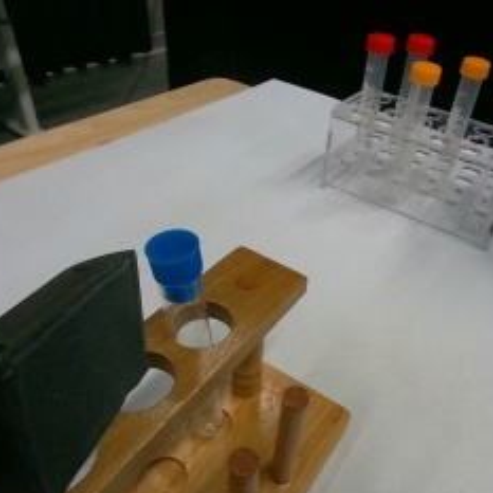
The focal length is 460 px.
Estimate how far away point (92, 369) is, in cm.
7.4
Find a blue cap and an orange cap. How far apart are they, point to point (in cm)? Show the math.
Blue cap: pixel (174, 246), depth ~ 14.0 cm
Orange cap: pixel (475, 66), depth ~ 35.9 cm
Offset across the image ~ 22.2 cm
Depth offset = 35.9 - 14.0 = 21.9 cm
Straight-line distance = sqrt(offset across the image**2 + depth offset**2) = sqrt(22.2**2 + 21.9**2) = 31.2 cm
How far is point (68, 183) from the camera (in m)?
0.376
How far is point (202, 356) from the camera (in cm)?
15.3
